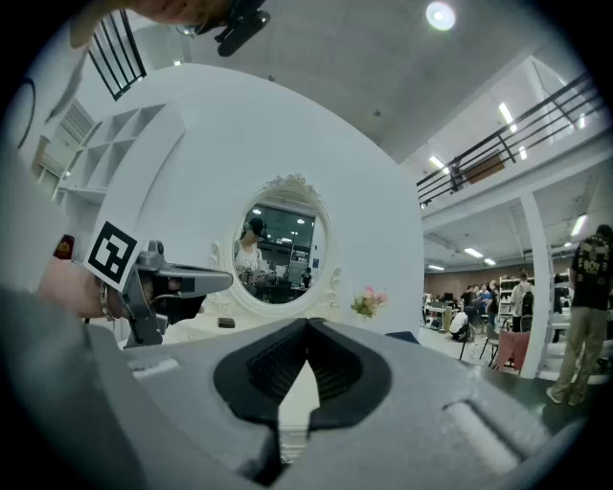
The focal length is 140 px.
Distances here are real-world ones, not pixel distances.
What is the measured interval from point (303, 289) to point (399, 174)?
48.14 inches

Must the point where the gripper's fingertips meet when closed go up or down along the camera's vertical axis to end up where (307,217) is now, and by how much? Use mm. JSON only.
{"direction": "up", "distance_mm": 200}

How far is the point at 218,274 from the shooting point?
0.179 m

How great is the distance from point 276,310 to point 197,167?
876mm

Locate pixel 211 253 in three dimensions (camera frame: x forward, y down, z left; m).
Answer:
(0.578, 0.037, 0.438)

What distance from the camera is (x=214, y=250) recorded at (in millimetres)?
576

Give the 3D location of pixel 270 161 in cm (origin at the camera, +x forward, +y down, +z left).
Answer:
(75.2, -48.5, 21.9)

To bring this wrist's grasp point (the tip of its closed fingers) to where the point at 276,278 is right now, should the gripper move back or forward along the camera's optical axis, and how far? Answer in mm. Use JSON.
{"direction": "forward", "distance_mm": 563}

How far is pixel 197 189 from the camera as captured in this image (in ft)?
2.059

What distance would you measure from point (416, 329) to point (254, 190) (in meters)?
1.380

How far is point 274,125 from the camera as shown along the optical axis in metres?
0.811

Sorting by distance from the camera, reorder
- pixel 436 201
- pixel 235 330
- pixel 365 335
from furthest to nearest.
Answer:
pixel 436 201 > pixel 235 330 > pixel 365 335

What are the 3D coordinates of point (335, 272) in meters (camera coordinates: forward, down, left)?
(0.697, 0.135, -0.134)

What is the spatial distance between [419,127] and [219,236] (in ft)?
16.713

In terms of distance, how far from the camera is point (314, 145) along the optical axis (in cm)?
85.4

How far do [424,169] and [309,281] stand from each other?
17.652ft

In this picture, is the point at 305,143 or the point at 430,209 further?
the point at 430,209

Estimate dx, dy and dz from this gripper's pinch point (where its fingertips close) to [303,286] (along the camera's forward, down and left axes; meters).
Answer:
(0.582, 0.151, 0.020)

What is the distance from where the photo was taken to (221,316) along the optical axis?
53.0 centimetres

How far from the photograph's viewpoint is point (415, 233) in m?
0.963

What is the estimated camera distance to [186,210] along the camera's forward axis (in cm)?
59.7

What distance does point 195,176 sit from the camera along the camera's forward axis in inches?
24.99

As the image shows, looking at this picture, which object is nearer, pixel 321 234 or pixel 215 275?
pixel 215 275

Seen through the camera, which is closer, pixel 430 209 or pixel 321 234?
pixel 321 234

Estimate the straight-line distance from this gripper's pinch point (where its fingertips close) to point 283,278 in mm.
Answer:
593

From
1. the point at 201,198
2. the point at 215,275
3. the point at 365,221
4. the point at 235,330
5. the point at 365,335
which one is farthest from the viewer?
the point at 365,221

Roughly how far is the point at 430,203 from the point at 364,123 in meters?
2.842
